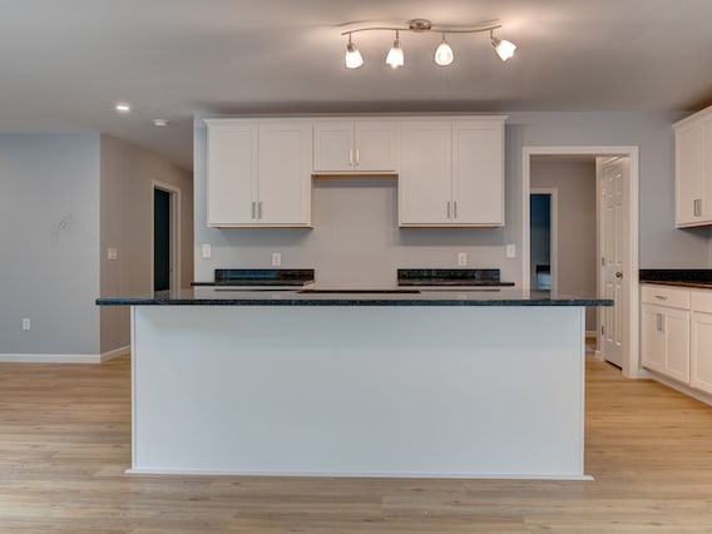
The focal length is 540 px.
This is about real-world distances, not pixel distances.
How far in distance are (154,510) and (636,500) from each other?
6.58 ft

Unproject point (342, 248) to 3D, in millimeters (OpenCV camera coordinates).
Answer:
(-114, -161, 4790)

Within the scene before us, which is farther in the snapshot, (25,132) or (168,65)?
(25,132)

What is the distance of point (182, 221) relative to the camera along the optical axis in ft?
25.1

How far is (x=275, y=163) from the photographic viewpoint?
449 cm

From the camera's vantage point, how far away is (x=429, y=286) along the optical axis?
4442 millimetres

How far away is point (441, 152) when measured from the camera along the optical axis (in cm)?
439

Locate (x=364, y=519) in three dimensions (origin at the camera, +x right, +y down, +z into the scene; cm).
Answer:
(3, 99, 212)

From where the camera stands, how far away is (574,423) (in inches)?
96.8

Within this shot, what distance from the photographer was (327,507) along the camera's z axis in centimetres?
223

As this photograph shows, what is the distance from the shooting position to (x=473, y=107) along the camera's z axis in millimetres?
4459

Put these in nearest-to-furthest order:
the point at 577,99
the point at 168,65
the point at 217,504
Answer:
the point at 217,504 < the point at 168,65 < the point at 577,99

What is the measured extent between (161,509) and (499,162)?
344cm

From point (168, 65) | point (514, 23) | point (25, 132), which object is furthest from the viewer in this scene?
point (25, 132)

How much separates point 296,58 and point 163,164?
13.4 ft

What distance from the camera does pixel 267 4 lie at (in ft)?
8.84

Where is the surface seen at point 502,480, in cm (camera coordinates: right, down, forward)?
(67, 98, 246)

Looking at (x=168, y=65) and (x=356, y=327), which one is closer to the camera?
(x=356, y=327)

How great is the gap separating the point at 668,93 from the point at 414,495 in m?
3.59

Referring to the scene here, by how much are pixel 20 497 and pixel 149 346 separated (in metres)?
0.81

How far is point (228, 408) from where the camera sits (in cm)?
257

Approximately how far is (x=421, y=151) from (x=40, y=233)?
156 inches

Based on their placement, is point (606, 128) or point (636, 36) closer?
point (636, 36)
